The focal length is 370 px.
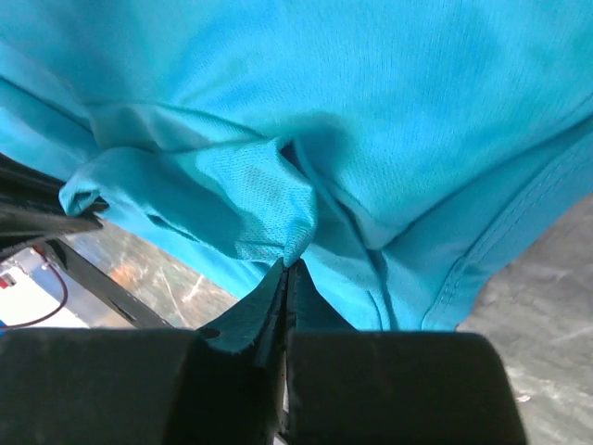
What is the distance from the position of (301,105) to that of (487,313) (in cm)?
11.2

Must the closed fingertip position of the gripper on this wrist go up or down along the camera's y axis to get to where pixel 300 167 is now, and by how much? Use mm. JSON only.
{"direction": "up", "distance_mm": 39}

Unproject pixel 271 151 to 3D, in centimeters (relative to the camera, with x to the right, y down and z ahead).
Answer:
(-1.2, -2.6, 13.6)

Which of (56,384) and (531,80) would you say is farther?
(531,80)

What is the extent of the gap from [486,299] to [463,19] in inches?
4.11

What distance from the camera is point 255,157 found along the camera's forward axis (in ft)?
0.468

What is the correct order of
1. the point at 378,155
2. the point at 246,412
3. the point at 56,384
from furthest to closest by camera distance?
the point at 378,155
the point at 246,412
the point at 56,384

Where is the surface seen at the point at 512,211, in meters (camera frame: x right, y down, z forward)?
(0.062, -0.003, 0.107)

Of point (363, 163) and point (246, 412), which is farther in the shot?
point (363, 163)

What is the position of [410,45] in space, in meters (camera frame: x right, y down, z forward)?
(0.029, -0.047, 0.098)

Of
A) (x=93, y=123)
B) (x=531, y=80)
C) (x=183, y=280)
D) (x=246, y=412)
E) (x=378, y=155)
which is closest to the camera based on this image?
(x=246, y=412)

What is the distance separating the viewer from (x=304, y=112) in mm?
130

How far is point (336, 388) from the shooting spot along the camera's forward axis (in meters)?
0.031

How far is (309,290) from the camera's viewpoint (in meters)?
0.106

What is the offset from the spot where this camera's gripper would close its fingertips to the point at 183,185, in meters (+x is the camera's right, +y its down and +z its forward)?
(-0.053, -0.035, 0.028)

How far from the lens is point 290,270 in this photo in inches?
5.05

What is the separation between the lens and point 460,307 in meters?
0.146

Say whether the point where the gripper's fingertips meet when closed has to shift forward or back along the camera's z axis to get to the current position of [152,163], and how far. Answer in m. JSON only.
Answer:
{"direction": "forward", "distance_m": 0.032}

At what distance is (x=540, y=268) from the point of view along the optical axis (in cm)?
12.3

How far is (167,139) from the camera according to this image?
0.178m

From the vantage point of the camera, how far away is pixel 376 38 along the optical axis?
101mm

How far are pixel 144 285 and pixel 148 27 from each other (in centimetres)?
32.9

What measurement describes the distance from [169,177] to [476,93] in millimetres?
141

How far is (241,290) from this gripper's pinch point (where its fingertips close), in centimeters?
10.1

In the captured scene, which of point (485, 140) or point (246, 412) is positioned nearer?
point (246, 412)

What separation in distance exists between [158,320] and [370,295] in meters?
0.386

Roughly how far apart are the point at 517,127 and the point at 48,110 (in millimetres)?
281
